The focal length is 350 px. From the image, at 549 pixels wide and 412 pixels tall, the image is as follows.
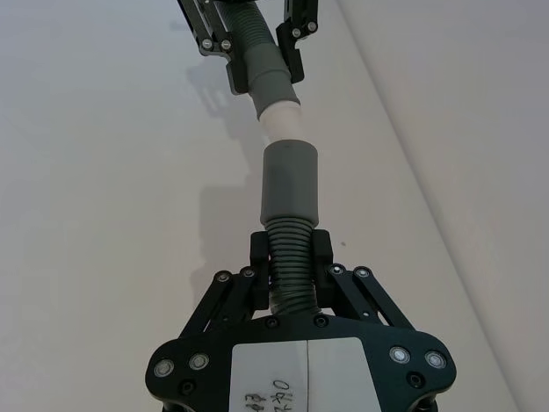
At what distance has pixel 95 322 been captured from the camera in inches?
9.36

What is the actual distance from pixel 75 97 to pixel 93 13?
0.311 feet

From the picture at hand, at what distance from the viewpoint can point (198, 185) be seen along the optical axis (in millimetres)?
296

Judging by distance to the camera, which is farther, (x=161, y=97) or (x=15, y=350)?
(x=161, y=97)

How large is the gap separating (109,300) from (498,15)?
432 mm

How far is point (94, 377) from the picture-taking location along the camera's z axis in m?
0.225

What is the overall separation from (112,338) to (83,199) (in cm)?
10.7

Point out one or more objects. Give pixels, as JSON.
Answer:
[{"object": "grey ribbed hose", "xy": [288, 250]}]

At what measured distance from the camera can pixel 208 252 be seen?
0.914 ft

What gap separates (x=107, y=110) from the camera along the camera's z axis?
0.971 ft

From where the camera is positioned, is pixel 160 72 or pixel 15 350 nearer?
pixel 15 350

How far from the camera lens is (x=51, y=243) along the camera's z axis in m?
0.248

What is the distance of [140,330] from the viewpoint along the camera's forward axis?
0.244m

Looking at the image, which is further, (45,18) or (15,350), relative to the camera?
(45,18)

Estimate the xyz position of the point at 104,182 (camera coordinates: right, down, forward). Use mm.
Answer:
(-136, -19, 275)

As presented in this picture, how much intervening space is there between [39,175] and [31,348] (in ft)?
0.410

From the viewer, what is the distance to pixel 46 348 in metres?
0.223

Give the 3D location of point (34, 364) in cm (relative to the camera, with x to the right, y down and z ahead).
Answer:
(-15.3, 10.1, 21.9)
